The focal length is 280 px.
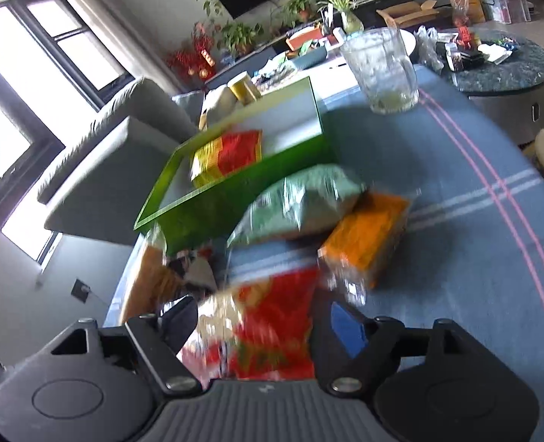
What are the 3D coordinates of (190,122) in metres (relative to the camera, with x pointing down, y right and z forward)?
(-0.282, -0.229, 0.742)

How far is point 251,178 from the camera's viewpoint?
0.924 feet

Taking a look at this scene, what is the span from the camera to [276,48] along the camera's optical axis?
2.027m

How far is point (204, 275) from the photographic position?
282 millimetres

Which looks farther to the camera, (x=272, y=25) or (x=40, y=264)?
(x=272, y=25)

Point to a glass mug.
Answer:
(383, 71)

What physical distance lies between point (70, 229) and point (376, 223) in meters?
0.953

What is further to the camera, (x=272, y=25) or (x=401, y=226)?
(x=272, y=25)

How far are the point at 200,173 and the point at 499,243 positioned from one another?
39.4 centimetres

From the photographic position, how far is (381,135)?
12.05 inches

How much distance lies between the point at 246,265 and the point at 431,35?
1052 millimetres

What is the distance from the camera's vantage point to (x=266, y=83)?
3.352 feet

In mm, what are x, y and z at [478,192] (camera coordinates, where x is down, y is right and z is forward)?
(-27, 174, 189)

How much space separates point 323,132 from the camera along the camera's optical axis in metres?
0.244

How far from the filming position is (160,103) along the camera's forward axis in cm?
64.5

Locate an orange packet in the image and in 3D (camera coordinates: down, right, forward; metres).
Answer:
(367,237), at (0.011, 0.066, 0.186)

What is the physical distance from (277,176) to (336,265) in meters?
0.121

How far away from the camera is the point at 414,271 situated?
0.602 ft
